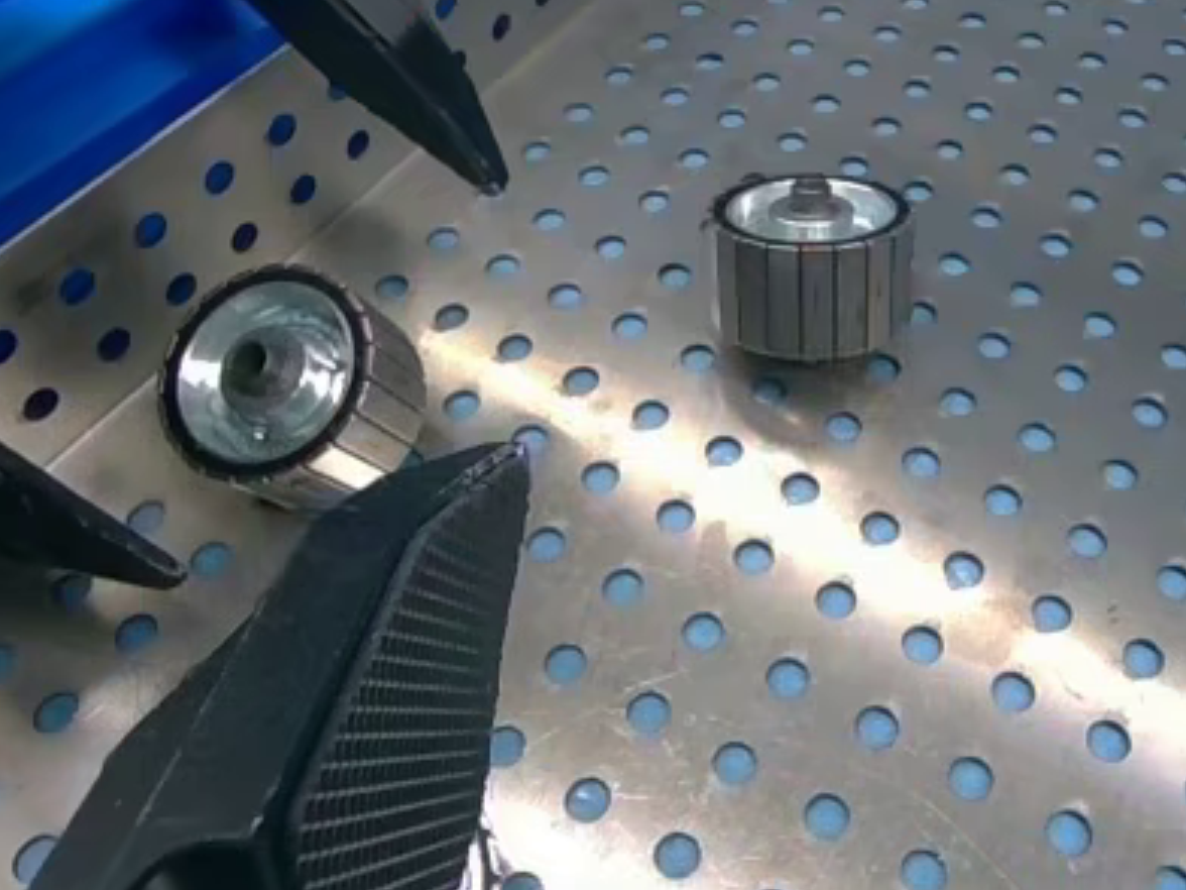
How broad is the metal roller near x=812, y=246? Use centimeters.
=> Around 3.7 centimeters
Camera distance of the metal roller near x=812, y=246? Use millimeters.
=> Around 209 millimeters
